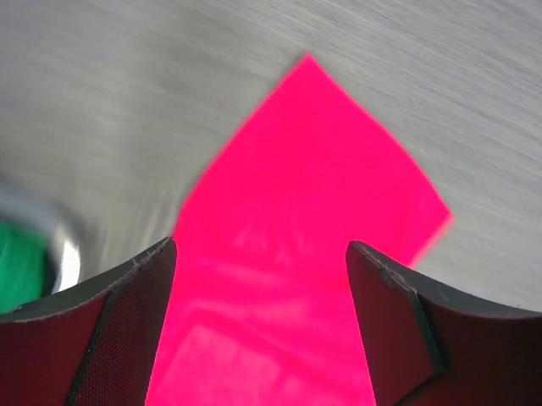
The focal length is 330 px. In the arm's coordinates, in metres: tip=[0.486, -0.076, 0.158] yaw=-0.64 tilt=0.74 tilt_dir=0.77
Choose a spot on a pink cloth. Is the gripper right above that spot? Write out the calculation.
Pink cloth: at (311, 178)
Going straight down, the gripper lands at: (243, 202)
Offset right in the picture ≈ 0.058 m
Offset up in the picture ≈ 0.021 m
Picture right, in the arm's axes = (cos(yaw), sin(yaw)) = (cos(-0.64), sin(-0.64)) = (0.802, -0.597)
Picture up, in the arm's axes = (-sin(yaw), cos(yaw)) = (0.597, 0.802)
Move = offset right * picture right + offset up * picture up = 0.058 * (0.802, -0.597) + 0.021 * (0.597, 0.802) = (0.059, -0.018) m
Goal = tip + move = (0.486, -0.076) + (0.059, -0.018) = (0.545, -0.094) m
Distance to move = sqrt(0.059^2 + (-0.018)^2) = 0.062 m
Lined up (within 0.02 m)? 0.062 >= 0.02, so no
